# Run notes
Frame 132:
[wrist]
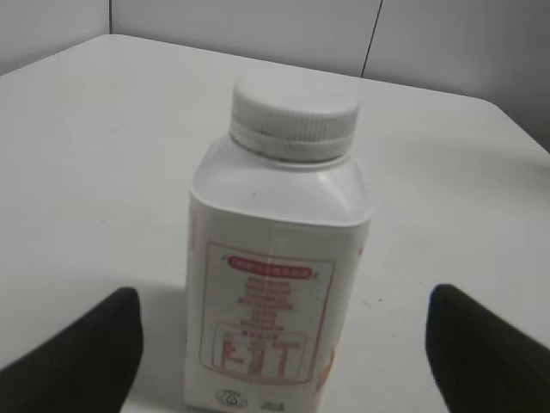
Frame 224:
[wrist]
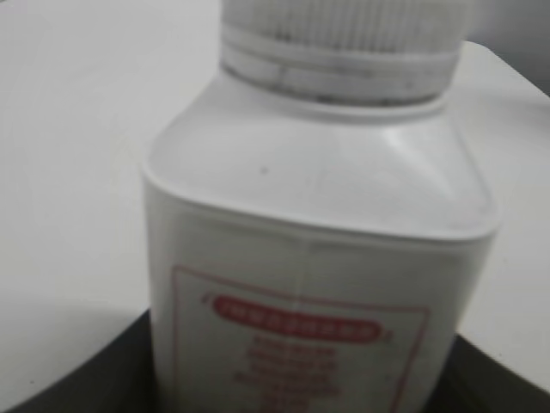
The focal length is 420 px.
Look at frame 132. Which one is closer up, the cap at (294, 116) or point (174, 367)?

The cap at (294, 116)

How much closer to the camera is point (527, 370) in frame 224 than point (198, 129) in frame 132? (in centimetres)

22.0 cm

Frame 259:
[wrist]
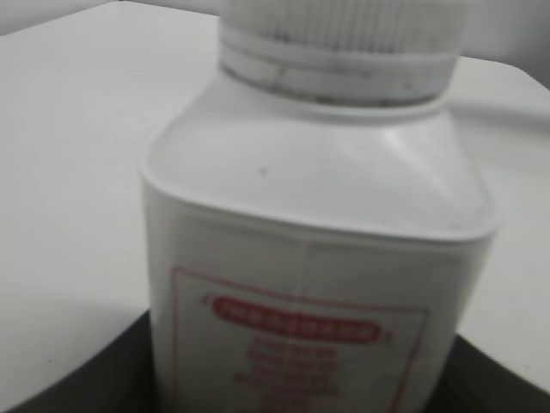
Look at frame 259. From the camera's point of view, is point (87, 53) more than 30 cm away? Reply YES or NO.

YES

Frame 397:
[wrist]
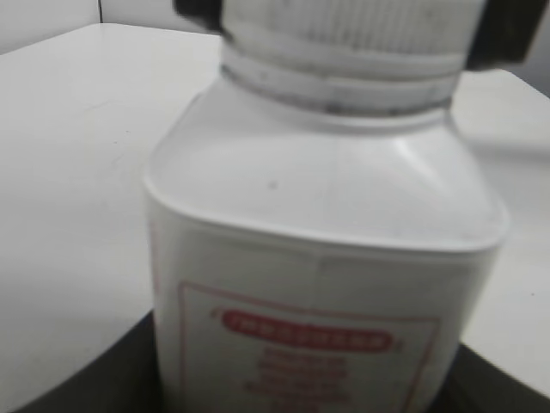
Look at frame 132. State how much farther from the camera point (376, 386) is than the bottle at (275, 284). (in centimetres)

5.7 cm

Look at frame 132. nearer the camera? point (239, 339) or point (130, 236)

Point (239, 339)

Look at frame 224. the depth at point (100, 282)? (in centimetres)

16.9 cm

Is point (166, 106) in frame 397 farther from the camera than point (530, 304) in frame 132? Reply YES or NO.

YES

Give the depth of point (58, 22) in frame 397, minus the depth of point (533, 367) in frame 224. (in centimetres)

36.7 cm

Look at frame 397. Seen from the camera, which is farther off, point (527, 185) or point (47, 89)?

Point (47, 89)

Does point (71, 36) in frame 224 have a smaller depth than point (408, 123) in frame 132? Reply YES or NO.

YES

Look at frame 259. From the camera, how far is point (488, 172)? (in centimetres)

30.5 cm

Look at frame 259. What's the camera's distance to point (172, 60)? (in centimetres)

41.4 cm

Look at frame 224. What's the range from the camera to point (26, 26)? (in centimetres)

39.2 cm

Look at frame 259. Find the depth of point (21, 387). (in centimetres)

12.7 cm

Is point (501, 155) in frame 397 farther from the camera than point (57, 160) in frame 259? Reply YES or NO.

YES

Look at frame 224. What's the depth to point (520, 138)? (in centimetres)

35.5 cm

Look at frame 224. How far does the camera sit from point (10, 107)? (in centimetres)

27.1 cm

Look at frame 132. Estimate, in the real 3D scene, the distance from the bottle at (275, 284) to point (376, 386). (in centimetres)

9.2 cm

